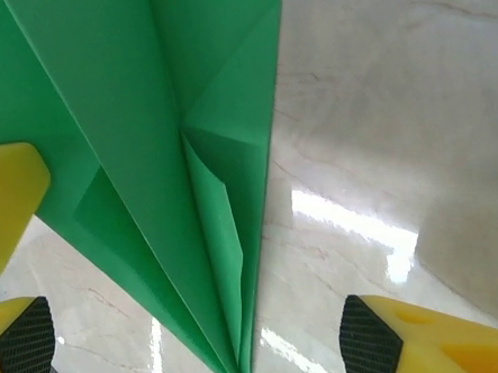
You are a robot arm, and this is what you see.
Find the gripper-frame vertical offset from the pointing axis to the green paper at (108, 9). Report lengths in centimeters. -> Go 5.5 cm up.
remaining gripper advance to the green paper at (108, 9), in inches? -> 2.2 in forward.
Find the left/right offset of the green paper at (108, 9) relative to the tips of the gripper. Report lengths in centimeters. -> 2.3 cm left, approximately.
